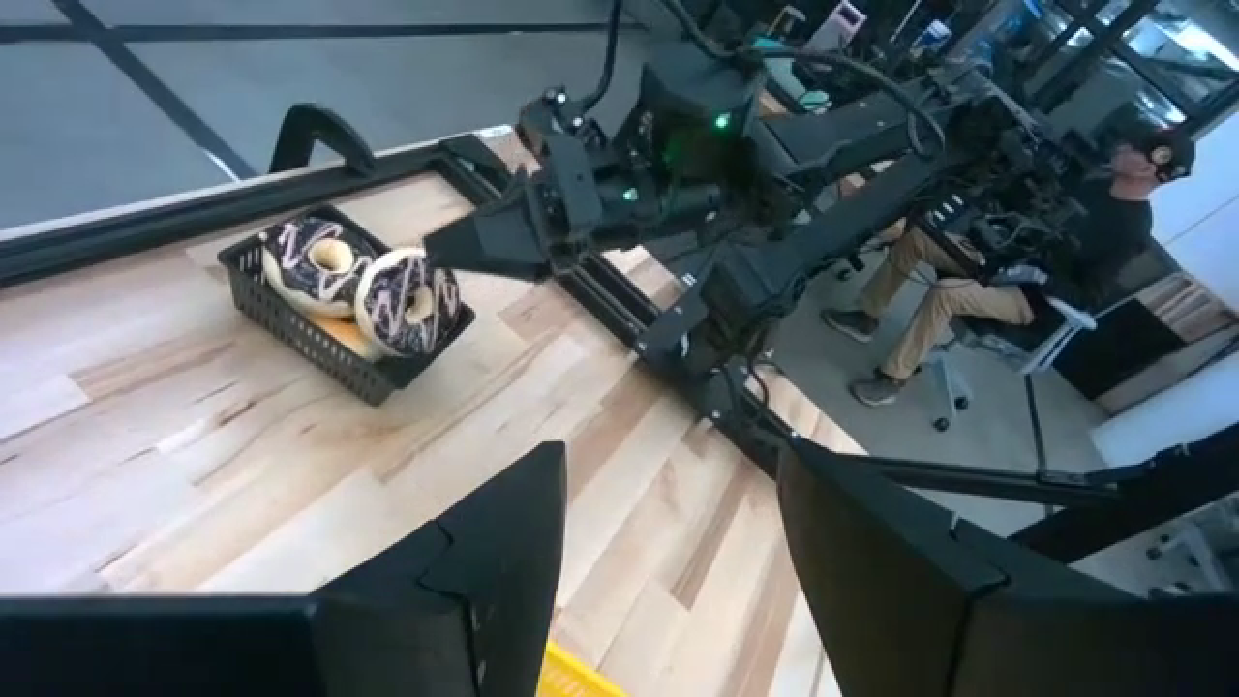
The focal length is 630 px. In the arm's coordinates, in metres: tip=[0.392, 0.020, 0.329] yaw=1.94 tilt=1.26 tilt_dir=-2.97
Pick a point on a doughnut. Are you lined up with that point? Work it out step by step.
Doughnut: pixel (316, 254)
Spot straight below the gripper: below the picture
Offset right in the picture ≈ -0.118 m
Offset up in the picture ≈ 0.325 m
Picture right, in the arm's axes = (cos(yaw), sin(yaw)) = (cos(1.94), sin(1.94)) = (-0.361, 0.933)
Picture up, in the arm's axes = (-sin(yaw), cos(yaw)) = (-0.933, -0.361)
Move = offset right × picture right + offset up × picture up = -0.118 × (-0.361, 0.933) + 0.325 × (-0.933, -0.361) = (-0.261, -0.227) m
Goal = tip + move = (0.392, 0.020) + (-0.261, -0.227) = (0.131, -0.207) m
Length of the move = √((-0.261)² + (-0.227)²) = 0.346 m
Lined up (within 0.02 m)? 0.346 ≥ 0.02, so no
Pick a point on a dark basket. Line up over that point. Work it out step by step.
Dark basket: pixel (372, 378)
Spot straight below the gripper: below the picture
Offset right in the picture ≈ -0.045 m
Offset up in the picture ≈ 0.265 m
Picture right, in the arm's axes = (cos(yaw), sin(yaw)) = (cos(1.94), sin(1.94)) = (-0.361, 0.933)
Picture up, in the arm's axes = (-sin(yaw), cos(yaw)) = (-0.933, -0.361)
Move = offset right × picture right + offset up × picture up = -0.045 × (-0.361, 0.933) + 0.265 × (-0.933, -0.361) = (-0.231, -0.138) m
Goal = tip + move = (0.392, 0.020) + (-0.231, -0.138) = (0.161, -0.118) m
Length of the move = √((-0.231)² + (-0.138)²) = 0.269 m
Lined up before the move (within 0.02 m)? 0.269 ≥ 0.02, so no
